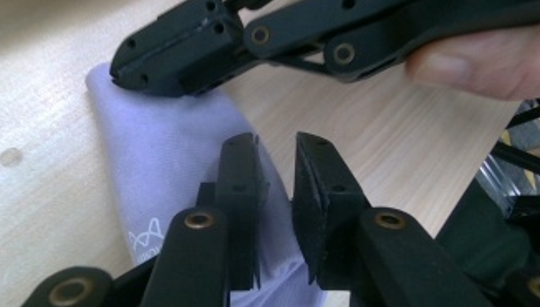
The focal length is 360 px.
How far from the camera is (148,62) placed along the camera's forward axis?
99 millimetres

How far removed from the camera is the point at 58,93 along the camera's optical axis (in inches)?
4.65

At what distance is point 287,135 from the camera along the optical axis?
0.524 feet

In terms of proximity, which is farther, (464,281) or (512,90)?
(512,90)

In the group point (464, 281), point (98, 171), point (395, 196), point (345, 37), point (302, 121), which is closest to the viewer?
point (464, 281)

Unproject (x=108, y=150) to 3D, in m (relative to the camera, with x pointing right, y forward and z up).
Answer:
(-0.046, 0.098, 0.001)

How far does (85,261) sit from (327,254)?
0.279ft

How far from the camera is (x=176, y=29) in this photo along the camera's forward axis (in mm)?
97

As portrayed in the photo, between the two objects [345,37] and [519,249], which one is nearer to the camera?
[345,37]

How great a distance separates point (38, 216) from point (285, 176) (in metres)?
0.093

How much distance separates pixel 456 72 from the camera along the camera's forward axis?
0.093 metres

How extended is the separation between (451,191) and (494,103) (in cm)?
7.3

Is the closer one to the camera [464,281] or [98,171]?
[464,281]

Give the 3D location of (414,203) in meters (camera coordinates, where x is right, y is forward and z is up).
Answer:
(0.074, 0.191, -0.025)

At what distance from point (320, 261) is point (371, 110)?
125 mm

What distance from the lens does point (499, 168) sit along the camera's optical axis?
1448 millimetres

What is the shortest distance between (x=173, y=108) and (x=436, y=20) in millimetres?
68

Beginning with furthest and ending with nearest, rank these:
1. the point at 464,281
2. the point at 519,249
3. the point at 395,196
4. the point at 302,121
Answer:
the point at 519,249
the point at 395,196
the point at 302,121
the point at 464,281

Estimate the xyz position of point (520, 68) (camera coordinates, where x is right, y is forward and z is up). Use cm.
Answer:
(6.0, 9.0, 2.0)

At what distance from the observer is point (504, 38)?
0.088 metres

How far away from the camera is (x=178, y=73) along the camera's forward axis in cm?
10.0

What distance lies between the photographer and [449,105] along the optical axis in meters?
0.215

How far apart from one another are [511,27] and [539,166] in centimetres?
151.5
